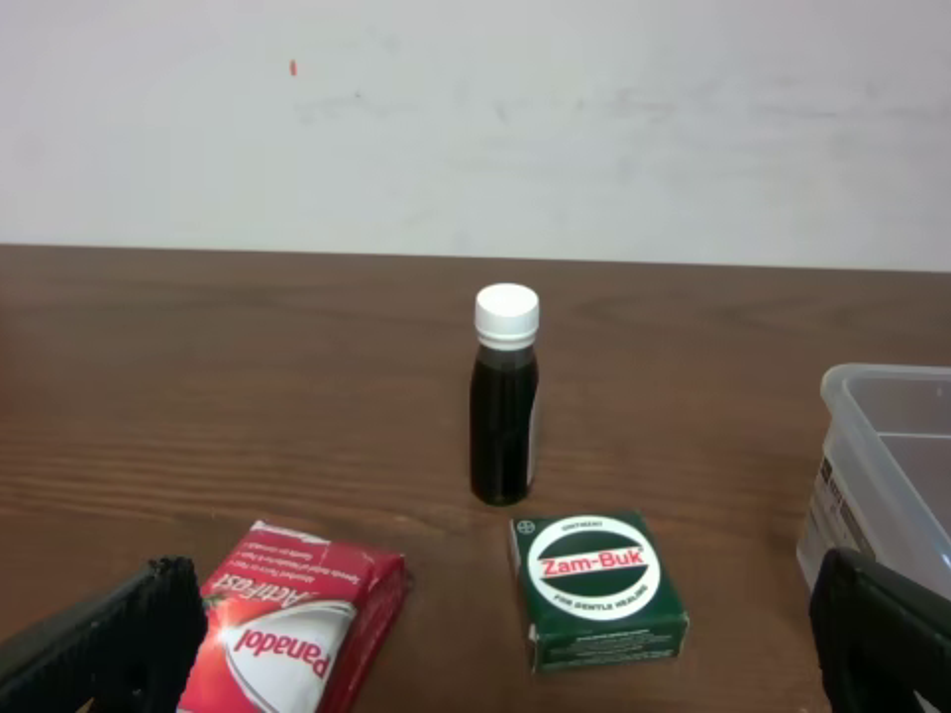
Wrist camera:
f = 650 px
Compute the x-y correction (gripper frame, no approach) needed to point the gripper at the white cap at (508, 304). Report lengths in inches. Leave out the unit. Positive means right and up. 0.3, -1.3
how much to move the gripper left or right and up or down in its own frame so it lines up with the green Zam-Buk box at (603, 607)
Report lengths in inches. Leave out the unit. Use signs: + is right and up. 1.8, -5.2
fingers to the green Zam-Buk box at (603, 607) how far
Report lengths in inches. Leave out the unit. 7.2
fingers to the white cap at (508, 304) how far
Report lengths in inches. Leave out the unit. 8.1
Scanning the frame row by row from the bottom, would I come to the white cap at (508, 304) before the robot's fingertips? no
